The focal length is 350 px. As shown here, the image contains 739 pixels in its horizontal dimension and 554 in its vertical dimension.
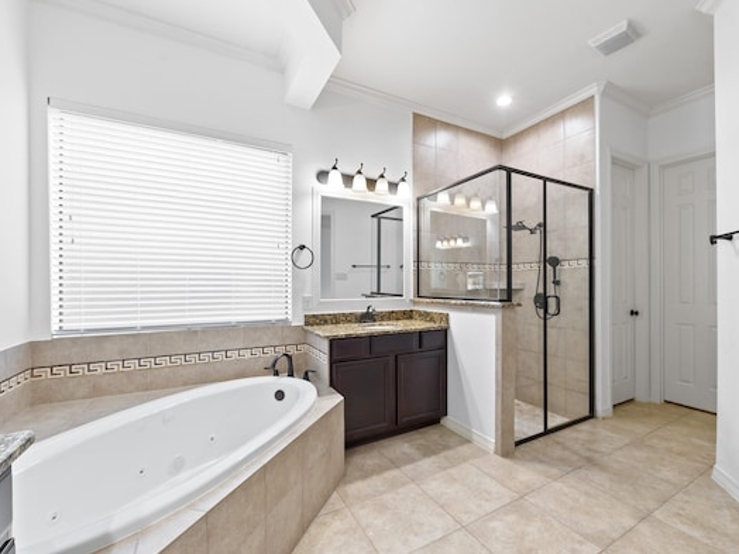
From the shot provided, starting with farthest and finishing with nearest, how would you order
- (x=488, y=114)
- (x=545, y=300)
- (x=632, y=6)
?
(x=488, y=114) > (x=545, y=300) > (x=632, y=6)

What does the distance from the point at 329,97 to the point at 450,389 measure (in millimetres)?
2531

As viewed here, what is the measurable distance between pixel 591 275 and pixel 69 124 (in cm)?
378

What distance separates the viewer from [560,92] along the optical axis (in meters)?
2.97

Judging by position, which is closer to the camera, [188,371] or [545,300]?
[188,371]

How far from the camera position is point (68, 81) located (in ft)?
6.95

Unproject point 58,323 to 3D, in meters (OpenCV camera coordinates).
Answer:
(-1.76, 0.27, 2.09)

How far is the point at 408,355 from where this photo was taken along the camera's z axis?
2.56 metres

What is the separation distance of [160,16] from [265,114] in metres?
0.77

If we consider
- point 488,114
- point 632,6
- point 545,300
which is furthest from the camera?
point 488,114

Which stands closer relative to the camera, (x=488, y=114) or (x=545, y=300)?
(x=545, y=300)

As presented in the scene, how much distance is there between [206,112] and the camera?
8.02 ft

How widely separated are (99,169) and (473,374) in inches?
107

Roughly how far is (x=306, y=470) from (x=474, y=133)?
3390 mm

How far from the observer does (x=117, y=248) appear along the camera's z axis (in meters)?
2.20

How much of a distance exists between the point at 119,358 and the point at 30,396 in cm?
42

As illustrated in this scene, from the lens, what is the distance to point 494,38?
2365mm

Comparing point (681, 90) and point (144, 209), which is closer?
point (144, 209)

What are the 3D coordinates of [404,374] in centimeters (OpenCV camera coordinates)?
(26, 72, 255)

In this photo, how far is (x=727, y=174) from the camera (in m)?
1.84

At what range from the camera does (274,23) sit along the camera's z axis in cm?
229

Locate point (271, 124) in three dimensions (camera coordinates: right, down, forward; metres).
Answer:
(-0.71, -1.12, 2.64)

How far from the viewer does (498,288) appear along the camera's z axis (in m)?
2.39
